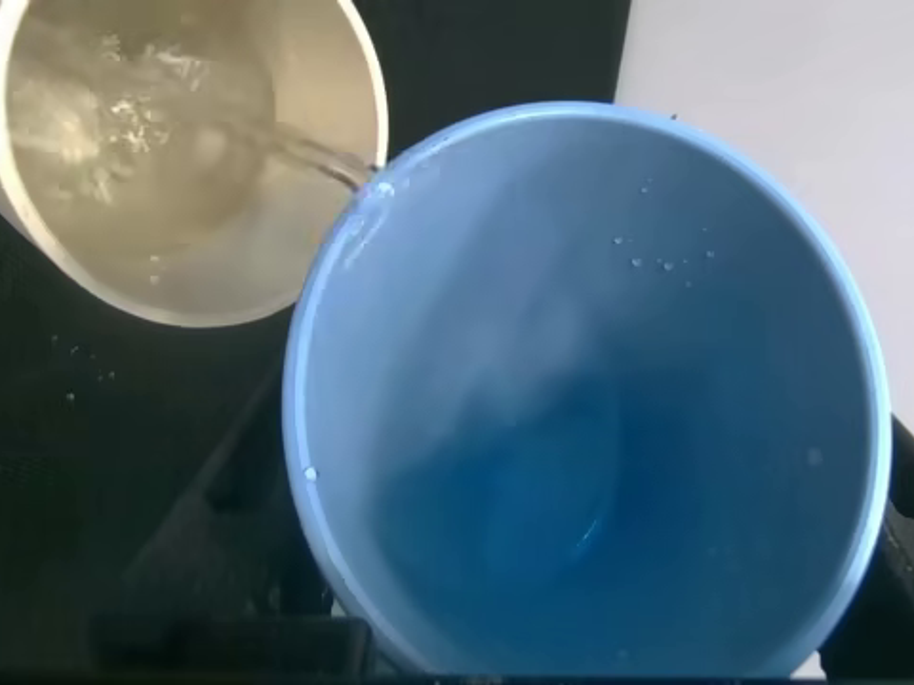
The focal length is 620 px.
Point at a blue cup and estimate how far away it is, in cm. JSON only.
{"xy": [583, 391], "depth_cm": 12.7}
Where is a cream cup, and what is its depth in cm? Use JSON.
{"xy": [155, 153], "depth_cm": 17.4}
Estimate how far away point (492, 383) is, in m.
0.12
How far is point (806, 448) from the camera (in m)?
0.09
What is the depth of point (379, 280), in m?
0.09
